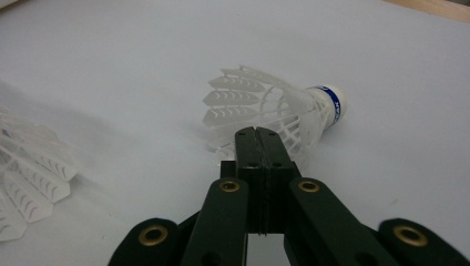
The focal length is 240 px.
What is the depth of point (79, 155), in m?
0.131
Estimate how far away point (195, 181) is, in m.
0.127
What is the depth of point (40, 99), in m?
0.151
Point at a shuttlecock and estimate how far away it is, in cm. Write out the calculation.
Location: (252, 100)
Edges: (206, 113), (344, 113)
Size in pixels = 344 - 206 = 138 px
Real size ~ 7.6 cm
Distance = focal length * real size / size in pixels = 240 * 7.6 / 138 = 13.2 cm
